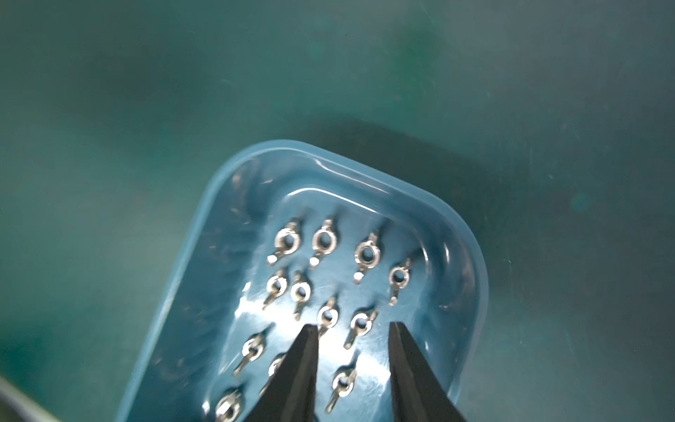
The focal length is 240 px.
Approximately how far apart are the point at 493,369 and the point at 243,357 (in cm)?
19.6

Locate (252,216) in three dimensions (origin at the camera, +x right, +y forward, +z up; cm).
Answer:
(-6.8, 18.9, -0.5)

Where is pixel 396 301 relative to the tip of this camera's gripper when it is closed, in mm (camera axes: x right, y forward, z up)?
(46, 92, -17)

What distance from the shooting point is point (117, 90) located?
0.24 meters

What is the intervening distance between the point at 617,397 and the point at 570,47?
0.819 ft

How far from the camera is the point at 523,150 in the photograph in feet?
0.62

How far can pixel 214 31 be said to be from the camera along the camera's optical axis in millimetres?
230

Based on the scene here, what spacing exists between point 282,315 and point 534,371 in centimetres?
19.4

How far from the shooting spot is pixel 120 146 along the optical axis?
0.23 meters

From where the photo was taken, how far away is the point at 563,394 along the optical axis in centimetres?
17.0

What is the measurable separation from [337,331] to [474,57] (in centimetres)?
24.3

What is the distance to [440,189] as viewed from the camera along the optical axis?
0.627ft

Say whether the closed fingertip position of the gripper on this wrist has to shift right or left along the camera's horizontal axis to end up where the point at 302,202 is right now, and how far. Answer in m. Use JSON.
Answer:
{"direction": "left", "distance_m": 0.031}

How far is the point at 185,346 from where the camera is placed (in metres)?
0.17

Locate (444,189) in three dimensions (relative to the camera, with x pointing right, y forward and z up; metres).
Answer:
(0.086, 0.191, 0.016)

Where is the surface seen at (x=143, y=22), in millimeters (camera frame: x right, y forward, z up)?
(-198, 240, 178)

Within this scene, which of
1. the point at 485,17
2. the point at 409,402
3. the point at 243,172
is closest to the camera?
the point at 409,402

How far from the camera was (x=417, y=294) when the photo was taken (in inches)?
7.30

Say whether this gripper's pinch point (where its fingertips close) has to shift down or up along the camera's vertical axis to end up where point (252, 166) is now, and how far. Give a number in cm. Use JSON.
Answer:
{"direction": "up", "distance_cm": 7.7}

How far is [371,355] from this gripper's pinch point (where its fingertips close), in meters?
0.11

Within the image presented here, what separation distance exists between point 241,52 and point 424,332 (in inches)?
10.83

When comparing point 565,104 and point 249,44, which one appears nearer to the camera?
point 565,104

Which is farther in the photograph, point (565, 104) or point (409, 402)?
point (565, 104)

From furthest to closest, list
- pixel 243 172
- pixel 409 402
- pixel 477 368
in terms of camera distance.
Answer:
pixel 477 368, pixel 243 172, pixel 409 402

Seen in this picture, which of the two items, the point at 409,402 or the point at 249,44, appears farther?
the point at 249,44

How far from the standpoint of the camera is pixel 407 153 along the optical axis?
0.20 m

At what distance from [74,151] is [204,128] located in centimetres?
14.1
